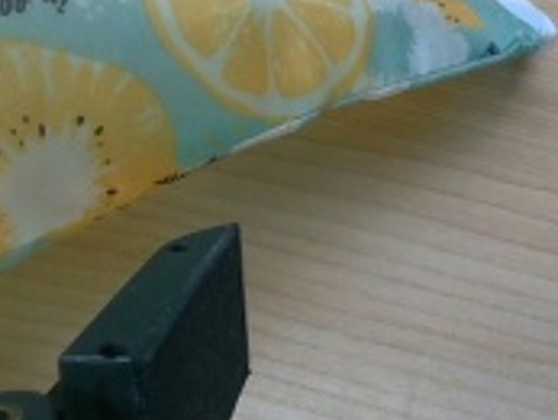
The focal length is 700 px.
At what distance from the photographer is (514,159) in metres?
0.18

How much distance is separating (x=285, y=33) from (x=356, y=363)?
2.82 inches

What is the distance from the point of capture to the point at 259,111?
0.471ft

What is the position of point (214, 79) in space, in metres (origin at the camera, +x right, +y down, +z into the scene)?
(-0.011, -0.025, 0.138)

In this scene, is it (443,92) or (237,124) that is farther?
(443,92)

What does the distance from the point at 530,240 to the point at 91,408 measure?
12.5cm

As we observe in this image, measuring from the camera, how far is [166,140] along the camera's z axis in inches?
5.41

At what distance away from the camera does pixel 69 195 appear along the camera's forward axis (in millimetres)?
133

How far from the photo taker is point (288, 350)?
159mm

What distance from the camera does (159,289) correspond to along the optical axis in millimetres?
84

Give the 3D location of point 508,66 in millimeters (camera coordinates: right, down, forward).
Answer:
(68, -43, 202)

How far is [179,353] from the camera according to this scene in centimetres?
7.8

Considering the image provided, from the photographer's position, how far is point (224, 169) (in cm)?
19.2

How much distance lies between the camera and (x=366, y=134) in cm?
19.4

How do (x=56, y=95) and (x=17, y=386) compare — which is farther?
(x=17, y=386)

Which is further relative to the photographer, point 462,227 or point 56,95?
point 462,227

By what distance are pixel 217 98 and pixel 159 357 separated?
75 mm

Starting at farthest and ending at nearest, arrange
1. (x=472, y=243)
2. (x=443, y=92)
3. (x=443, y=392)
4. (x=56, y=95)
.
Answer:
(x=443, y=92)
(x=472, y=243)
(x=443, y=392)
(x=56, y=95)

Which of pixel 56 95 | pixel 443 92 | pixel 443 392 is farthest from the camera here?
pixel 443 92

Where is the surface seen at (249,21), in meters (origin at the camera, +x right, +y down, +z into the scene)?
(-0.005, -0.036, 0.139)

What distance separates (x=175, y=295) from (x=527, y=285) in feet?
0.34

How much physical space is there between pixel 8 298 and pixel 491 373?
0.373ft

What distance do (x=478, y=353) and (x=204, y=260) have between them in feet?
0.28
